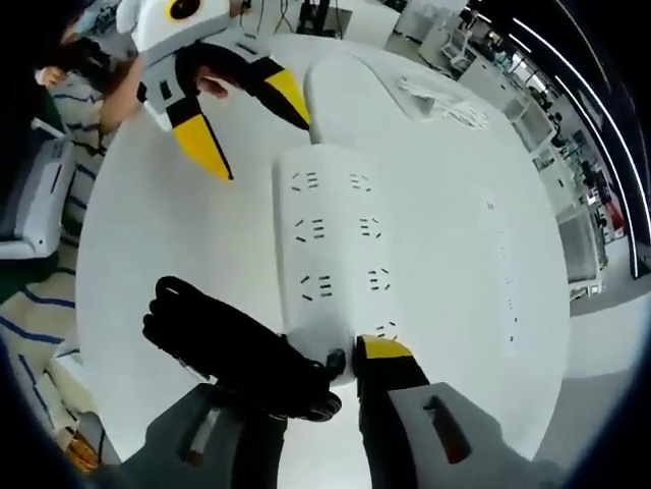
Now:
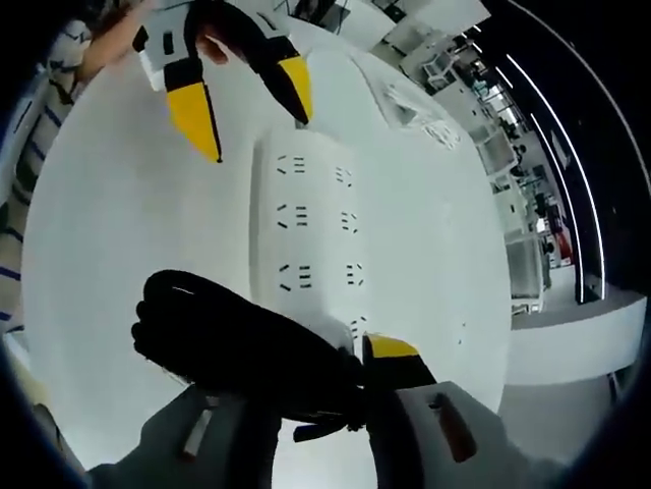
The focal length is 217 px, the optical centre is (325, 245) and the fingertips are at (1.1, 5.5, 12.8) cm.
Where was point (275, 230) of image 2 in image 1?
[294, 245]
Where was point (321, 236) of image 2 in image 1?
[339, 246]
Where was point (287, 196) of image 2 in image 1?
[303, 211]
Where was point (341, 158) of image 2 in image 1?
[356, 164]
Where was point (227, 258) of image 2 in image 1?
[256, 275]
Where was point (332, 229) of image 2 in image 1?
[350, 237]
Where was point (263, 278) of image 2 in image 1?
[288, 291]
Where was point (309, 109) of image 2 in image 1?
[308, 116]
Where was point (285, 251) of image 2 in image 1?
[305, 263]
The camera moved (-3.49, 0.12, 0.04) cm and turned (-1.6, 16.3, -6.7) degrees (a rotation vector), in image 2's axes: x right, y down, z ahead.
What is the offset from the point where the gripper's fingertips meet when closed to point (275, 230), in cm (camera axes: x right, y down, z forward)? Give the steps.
Same point in image 1: (294, 245)
Lens distortion: small
Corrected for the turn = (294, 245) rotated by (1.6, -16.3, 6.7) degrees = (227, 231)
Parallax in x = 227 − 275 = -48 px
Pixels from centre = 227 − 325 = -98 px
Depth = (focal length × move right − pixels from centre × move ahead) ÷ parallax = (217 × (-3.49) − (-98) × 0.04) ÷ (-48) = (-757.33 − (-3.92)) ÷ (-48) = -753.41 ÷ (-48) = 15.7 cm
Right of the camera = (x − centre x) × depth ÷ focal length = (275 − 325) × 15.7 ÷ 217 = -3.6 cm
Down from the camera = (y − centre y) × depth ÷ focal length = (230 − 245) × 15.7 ÷ 217 = -1.1 cm
From the fingertips = (right, down, depth) − fingertips = (-3.6, -1.1, 15.7) − (1.1, 5.5, 12.8) = (-4.7, -6.6, 2.9) cm
If I closed now, would that point be between the fingertips? no
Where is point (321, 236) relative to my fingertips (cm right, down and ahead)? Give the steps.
Same point in image 1: (339, 246)
Lens distortion: small
Corrected for the turn = (339, 246) rotated by (1.6, -16.3, 6.7) degrees = (277, 238)
Parallax in x = 277 − 321 = -44 px
Pixels from centre = 277 − 325 = -48 px
Depth = (focal length × move right − pixels from centre × move ahead) ÷ parallax = (217 × (-3.49) − (-48) × 0.04) ÷ (-44) = (-757.33 − (-1.92)) ÷ (-44) = -755.41 ÷ (-44) = 17.2 cm
Right of the camera = (x − centre x) × depth ÷ focal length = (321 − 325) × 17.2 ÷ 217 = -0.3 cm
Down from the camera = (y − centre y) × depth ÷ focal length = (236 − 245) × 17.2 ÷ 217 = -0.7 cm
From the fingertips = (right, down, depth) − fingertips = (-0.3, -0.7, 17.2) − (1.1, 5.5, 12.8) = (-1.4, -6.2, 4.4) cm
If I closed now, would that point be between the fingertips? no
